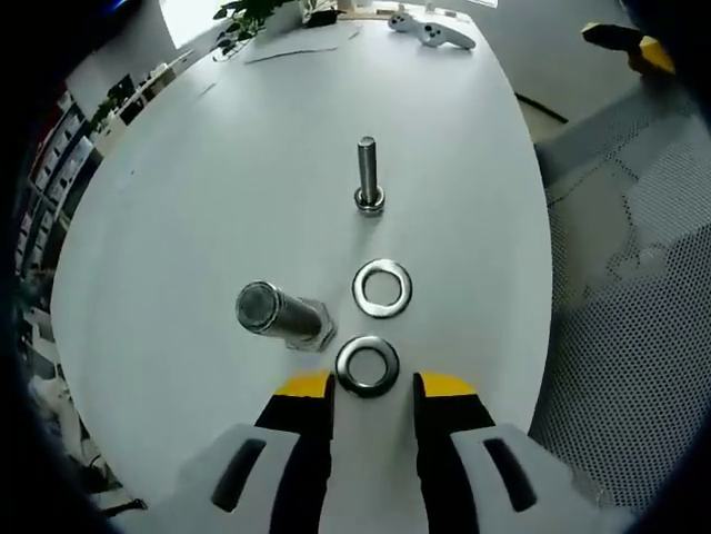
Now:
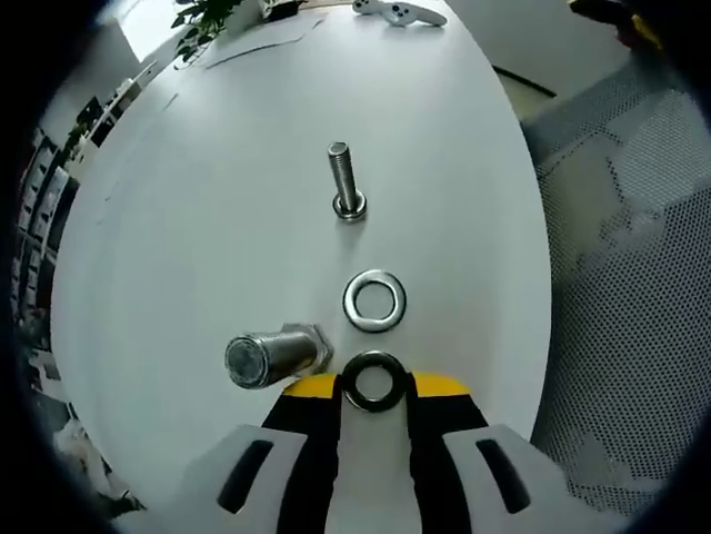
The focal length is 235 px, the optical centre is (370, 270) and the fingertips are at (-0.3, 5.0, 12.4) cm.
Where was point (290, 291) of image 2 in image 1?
[303, 270]
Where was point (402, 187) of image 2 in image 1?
[419, 190]
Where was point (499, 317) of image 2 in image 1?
[500, 322]
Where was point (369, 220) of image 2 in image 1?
[385, 215]
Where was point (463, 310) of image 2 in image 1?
[466, 310]
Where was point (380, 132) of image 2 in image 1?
[403, 140]
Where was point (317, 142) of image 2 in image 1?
[342, 144]
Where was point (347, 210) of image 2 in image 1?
[366, 202]
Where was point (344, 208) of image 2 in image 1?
[364, 200]
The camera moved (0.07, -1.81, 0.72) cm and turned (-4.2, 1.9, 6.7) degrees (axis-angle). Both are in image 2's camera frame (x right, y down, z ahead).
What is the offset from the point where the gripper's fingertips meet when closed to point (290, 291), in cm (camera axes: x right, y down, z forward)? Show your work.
Match in image 1: (303, 270)
Lens distortion: small
Without the rotation = (303, 270) rotated by (4.2, -1.9, -6.7) degrees = (294, 261)
Shift in y = 261 - 291 = -30 px
Pixels from centre = 261 - 270 = -9 px
Depth = (focal length × move down - pixels from centre × move ahead) / shift = (235 × (-1.81) - (-9) × 0.72) / (-30) = (-425.35 - (-6.48)) / (-30) = -418.87 / (-30) = 14.0 cm
Right of the camera ≈ -5.0 cm
Down from the camera ≈ 1.3 cm
From the fingertips = (right, down, depth) - fingertips = (-5.0, 1.3, 14.0) - (-0.3, 5.0, 12.4) = (-4.7, -3.7, 1.6) cm
Is that point where the fingertips would close? no
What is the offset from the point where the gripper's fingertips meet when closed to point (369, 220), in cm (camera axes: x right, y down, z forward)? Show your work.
Match in image 1: (385, 215)
Lens distortion: small
Without the rotation = (385, 215) rotated by (4.2, -1.9, -6.7) degrees = (370, 196)
Shift in y = 196 - 220 = -24 px
Pixels from centre = 196 - 270 = -74 px
Depth = (focal length × move down - pixels from centre × move ahead) / shift = (235 × (-1.81) - (-74) × 0.72) / (-24) = (-425.35 - (-53.28)) / (-24) = -372.07 / (-24) = 15.5 cm
Right of the camera = (x - centre x) × depth / focal length = (369 - 370) × 15.5 / 235 = -0.1 cm
Down from the camera = (y - centre y) × depth / focal length = (220 - 270) × 15.5 / 235 = -3.3 cm
From the fingertips = (right, down, depth) - fingertips = (-0.1, -3.3, 15.5) - (-0.3, 5.0, 12.4) = (0.2, -8.3, 3.1) cm
Is that point where the fingertips would close? no
